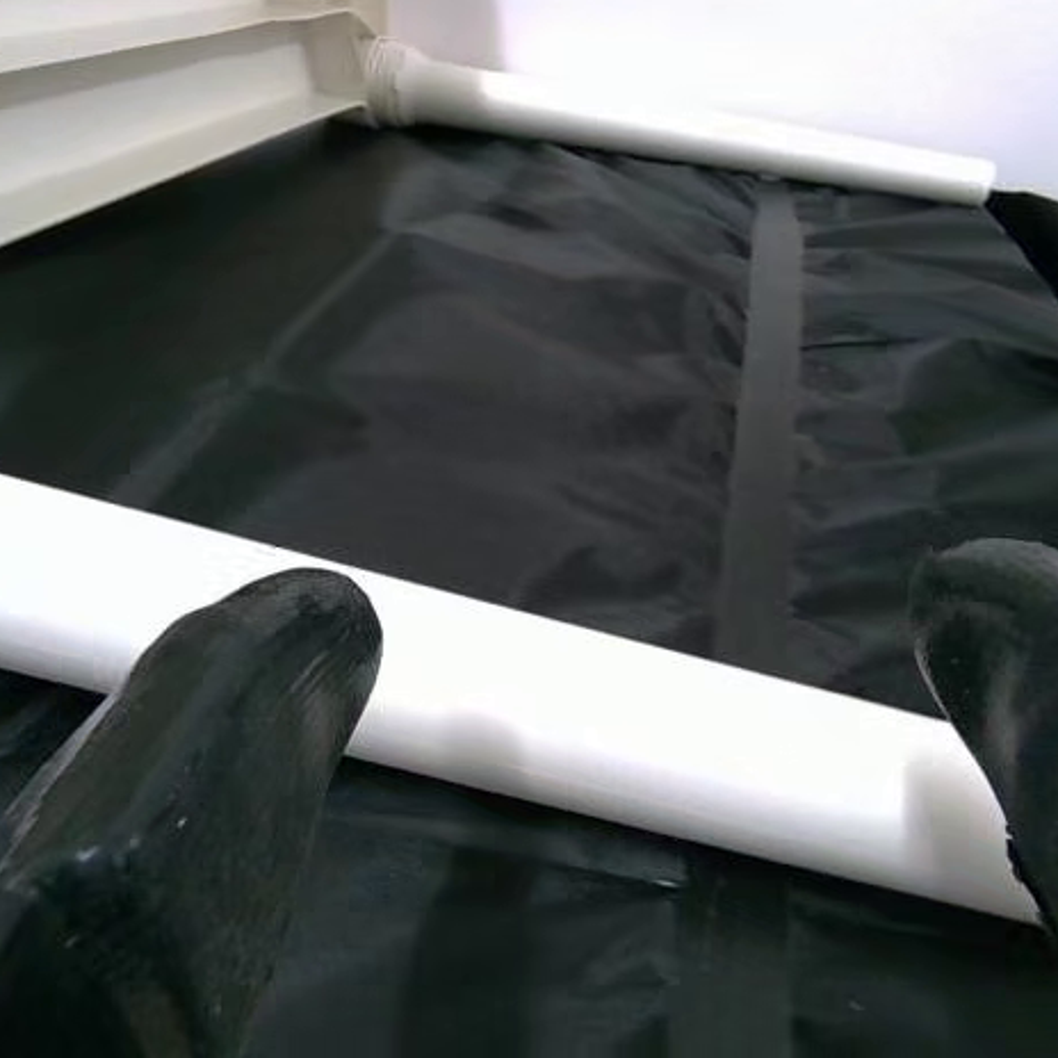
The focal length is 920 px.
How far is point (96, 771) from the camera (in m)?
0.062
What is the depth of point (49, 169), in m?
0.306
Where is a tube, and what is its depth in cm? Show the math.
Pixel: (413, 87)
Opposite edges: (365, 77), (984, 202)
Apparent span = √((984 − 365)² + (202 − 77)²) = 631 px
True span ≈ 31.7 cm
Distance = focal length × true span ÷ apparent span = 920 × 31.7 ÷ 631 = 46.2 cm
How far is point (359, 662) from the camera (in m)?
0.098
